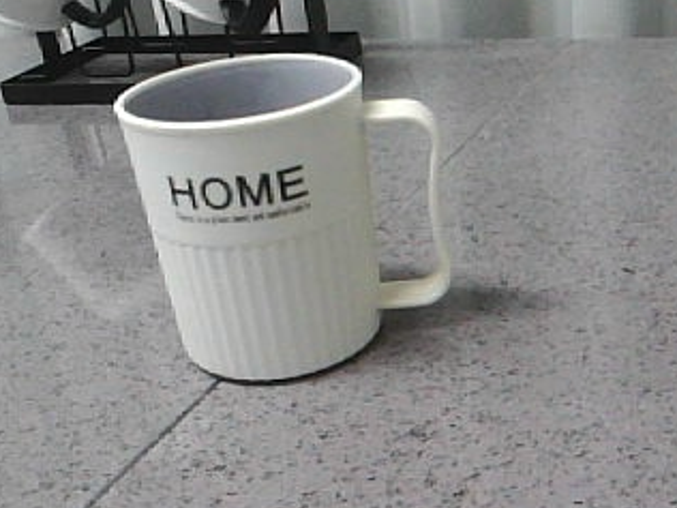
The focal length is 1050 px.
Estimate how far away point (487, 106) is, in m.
0.630
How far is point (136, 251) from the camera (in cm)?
49.0
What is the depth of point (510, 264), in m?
0.440
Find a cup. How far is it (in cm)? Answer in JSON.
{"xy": [249, 142], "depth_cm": 32.4}
